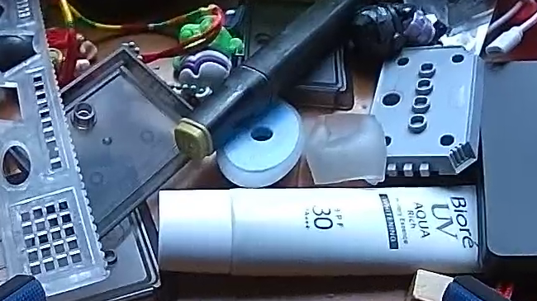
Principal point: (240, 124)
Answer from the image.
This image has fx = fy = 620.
Using the camera axes x forward, y left, z up, what are the x, y, z coordinates of the white sunscreen tube in mm?
194, -21, -30
